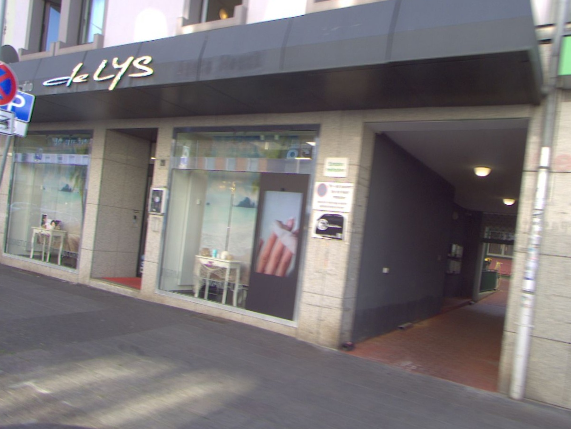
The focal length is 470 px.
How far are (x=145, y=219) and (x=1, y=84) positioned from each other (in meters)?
5.64

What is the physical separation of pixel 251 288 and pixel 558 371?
13.4 feet

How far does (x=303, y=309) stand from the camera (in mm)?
6460

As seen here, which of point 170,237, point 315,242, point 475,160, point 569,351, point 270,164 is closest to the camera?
point 569,351

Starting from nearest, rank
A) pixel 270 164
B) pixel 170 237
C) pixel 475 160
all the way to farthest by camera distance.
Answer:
pixel 270 164
pixel 475 160
pixel 170 237

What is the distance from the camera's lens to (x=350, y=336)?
6434mm

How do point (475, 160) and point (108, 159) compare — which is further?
point (108, 159)

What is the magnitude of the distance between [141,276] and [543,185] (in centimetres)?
788

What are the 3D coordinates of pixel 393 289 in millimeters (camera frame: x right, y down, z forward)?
(1851, 1231, 7855)

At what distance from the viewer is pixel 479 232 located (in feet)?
50.5

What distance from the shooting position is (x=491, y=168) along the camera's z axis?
8323 mm

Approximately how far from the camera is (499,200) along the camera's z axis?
12105 mm

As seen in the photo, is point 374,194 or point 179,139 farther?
point 179,139

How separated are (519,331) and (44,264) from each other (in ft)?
30.1

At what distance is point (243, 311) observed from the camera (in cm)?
703

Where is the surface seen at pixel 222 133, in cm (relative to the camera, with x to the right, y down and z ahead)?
(-111, -136, 836)

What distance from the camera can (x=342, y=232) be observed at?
6247 millimetres

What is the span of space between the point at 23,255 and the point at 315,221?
8.34 m

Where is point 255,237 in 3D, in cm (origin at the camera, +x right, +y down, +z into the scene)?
(-45, 34, 707)

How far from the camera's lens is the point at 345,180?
249 inches

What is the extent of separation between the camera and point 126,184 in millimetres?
9738

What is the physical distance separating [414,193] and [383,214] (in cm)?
153

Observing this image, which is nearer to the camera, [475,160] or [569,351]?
[569,351]
